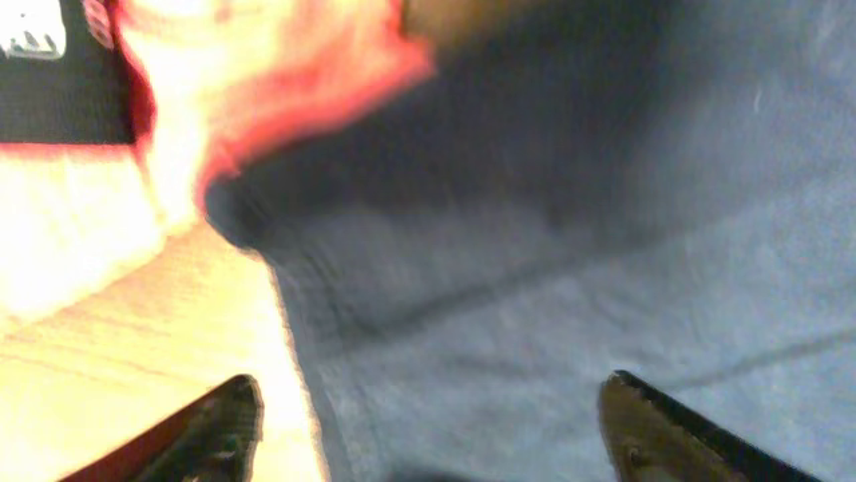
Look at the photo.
Relative to the jaws, the side-to-side position of the black cloth garment located at 575,220 is 5 cm to the right.
Along the gripper's pointing direction, the black cloth garment located at 575,220 lies ahead of the fingertips by 5 cm.
